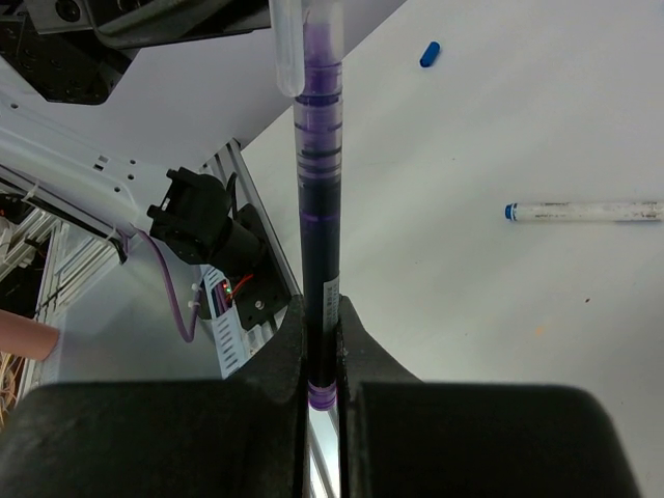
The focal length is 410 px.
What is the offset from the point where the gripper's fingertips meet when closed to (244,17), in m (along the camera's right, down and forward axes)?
(-0.021, -0.082, -0.043)

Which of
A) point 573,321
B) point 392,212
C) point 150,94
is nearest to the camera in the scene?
point 573,321

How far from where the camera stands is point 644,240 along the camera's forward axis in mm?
294

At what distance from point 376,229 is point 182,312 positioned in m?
0.312

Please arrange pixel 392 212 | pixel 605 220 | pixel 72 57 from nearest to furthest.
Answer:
pixel 72 57 → pixel 605 220 → pixel 392 212

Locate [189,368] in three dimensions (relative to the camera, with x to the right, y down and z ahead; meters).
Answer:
(-0.178, 0.150, 0.510)

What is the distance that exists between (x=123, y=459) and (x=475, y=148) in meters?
0.443

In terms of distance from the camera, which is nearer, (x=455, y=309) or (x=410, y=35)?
(x=455, y=309)

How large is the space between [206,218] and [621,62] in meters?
0.431

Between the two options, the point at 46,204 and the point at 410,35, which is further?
the point at 46,204

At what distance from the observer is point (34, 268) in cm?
116.9

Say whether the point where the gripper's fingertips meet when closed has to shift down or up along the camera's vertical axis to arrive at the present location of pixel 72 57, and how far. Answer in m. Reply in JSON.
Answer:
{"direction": "up", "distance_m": 0.125}

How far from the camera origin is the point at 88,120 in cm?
64.1

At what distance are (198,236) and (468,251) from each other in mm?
270

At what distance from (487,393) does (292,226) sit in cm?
50.3

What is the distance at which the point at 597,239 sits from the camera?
1.025ft

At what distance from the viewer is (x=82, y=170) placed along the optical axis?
1.265 feet

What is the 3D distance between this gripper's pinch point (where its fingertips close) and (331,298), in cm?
4.4

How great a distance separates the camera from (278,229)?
54.3 centimetres

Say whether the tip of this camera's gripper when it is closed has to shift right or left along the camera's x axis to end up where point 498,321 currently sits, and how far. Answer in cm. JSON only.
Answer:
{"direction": "right", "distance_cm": 13.8}

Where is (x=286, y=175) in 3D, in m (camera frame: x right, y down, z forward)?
(-0.063, -0.109, 0.593)

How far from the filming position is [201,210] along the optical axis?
1.415 feet

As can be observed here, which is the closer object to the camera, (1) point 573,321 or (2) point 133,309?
(1) point 573,321

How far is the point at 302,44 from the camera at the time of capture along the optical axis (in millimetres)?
69

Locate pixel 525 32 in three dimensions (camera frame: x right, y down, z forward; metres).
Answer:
(0.225, -0.250, 0.461)

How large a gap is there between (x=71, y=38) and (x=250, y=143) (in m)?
0.502

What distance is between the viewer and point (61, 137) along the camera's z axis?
38.1 centimetres
